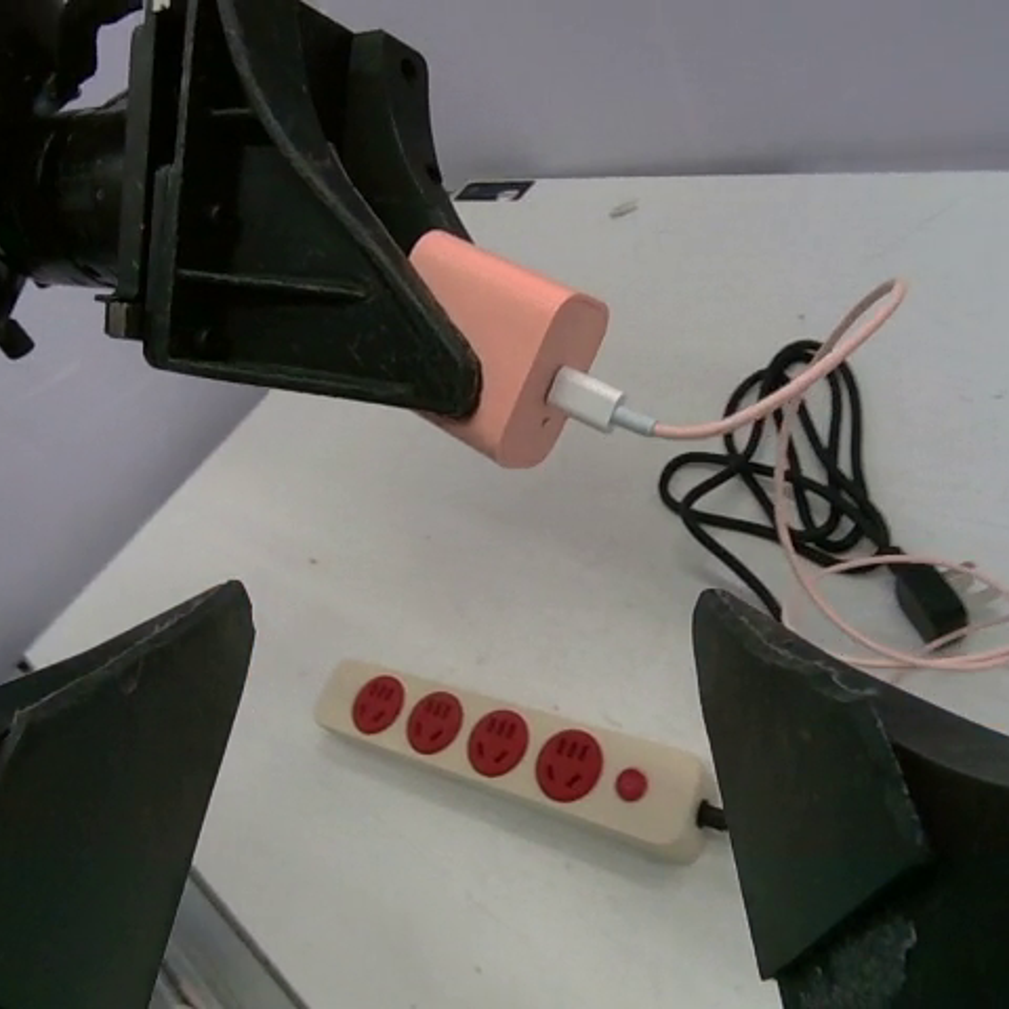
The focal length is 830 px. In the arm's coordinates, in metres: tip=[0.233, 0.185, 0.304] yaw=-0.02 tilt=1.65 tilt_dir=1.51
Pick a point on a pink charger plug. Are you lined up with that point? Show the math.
Pink charger plug: at (530, 326)
Going straight down, the gripper lands at: (789, 1003)
Offset right in the picture: about 0.020 m (measured parallel to the ground, though from here the point appears left of the landing spot)
Offset up in the picture: about 0.056 m
Picture right, in the arm's axes = (cos(yaw), sin(yaw)) = (cos(-0.02), sin(-0.02)) = (1.000, -0.020)
Picture up, in the arm's axes = (-sin(yaw), cos(yaw)) = (0.020, 1.000)
Move = offset right * picture right + offset up * picture up = 0.020 * (1.000, -0.020) + 0.056 * (0.020, 1.000) = (0.021, 0.056) m
Target = tip + move = (0.233, 0.185) + (0.021, 0.056) = (0.254, 0.241) m
Length of the move = sqrt(0.021^2 + 0.056^2) = 0.060 m
Lined up (within 0.02 m)? 0.060 >= 0.02, so no
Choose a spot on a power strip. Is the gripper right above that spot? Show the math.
Power strip: at (637, 789)
Going straight down, the gripper lands at: (789, 1003)
Offset right in the picture: about -0.044 m
Offset up in the picture: about 0.087 m
Picture right, in the arm's axes = (cos(yaw), sin(yaw)) = (cos(-0.02), sin(-0.02)) = (1.000, -0.020)
Picture up, in the arm's axes = (-sin(yaw), cos(yaw)) = (0.020, 1.000)
Move = offset right * picture right + offset up * picture up = -0.044 * (1.000, -0.020) + 0.087 * (0.020, 1.000) = (-0.042, 0.088) m
Target = tip + move = (0.233, 0.185) + (-0.042, 0.088) = (0.191, 0.273) m
Length of the move = sqrt((-0.042)^2 + 0.088^2) = 0.098 m
Lined up (within 0.02 m)? 0.098 >= 0.02, so no
